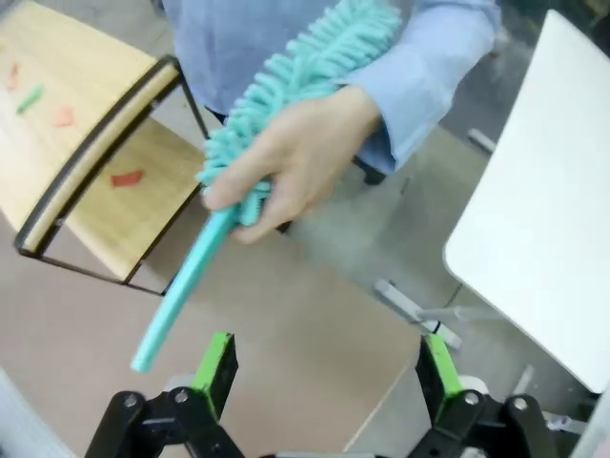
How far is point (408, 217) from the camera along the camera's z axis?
153.0 cm

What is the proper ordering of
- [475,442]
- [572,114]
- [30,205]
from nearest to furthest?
[475,442], [30,205], [572,114]

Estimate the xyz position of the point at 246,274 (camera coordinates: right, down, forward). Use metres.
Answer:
(-0.096, 0.062, 0.561)

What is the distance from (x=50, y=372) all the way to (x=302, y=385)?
48.4cm

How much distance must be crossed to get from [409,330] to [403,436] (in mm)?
1067

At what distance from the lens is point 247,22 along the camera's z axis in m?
0.406

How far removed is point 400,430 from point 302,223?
3.349 ft

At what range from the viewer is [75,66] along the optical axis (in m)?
0.262

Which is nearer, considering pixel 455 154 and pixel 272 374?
pixel 272 374

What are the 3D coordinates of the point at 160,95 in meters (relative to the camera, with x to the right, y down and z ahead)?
(-0.124, -0.122, 0.263)

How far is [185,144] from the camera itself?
17.26 inches

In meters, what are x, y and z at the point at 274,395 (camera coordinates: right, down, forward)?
(-0.049, 0.256, 0.516)

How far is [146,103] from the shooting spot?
255mm

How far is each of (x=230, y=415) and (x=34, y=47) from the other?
602 mm

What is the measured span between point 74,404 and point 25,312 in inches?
8.31

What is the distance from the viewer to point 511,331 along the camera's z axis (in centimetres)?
144.0

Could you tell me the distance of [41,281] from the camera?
537 mm

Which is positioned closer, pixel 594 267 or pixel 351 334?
pixel 351 334

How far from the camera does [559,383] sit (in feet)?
4.551

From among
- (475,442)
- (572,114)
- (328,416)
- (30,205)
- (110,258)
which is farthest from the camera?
(572,114)

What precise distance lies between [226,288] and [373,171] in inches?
40.88

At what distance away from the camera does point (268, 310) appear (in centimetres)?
54.8
